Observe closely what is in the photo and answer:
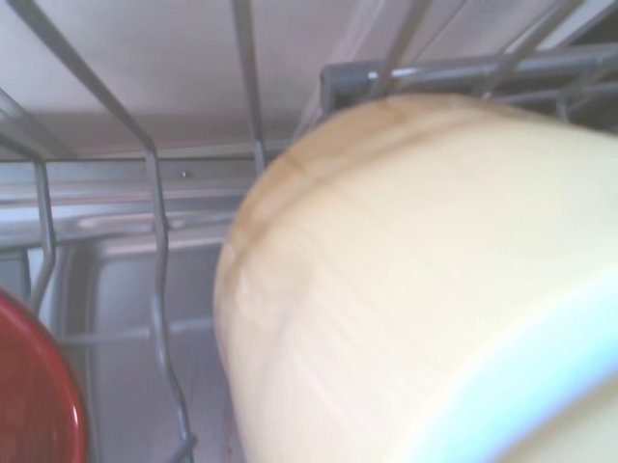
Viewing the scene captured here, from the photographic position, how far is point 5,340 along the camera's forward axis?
0.452ft

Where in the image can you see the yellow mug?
(415, 280)

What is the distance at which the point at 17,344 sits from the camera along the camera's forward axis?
0.139 meters
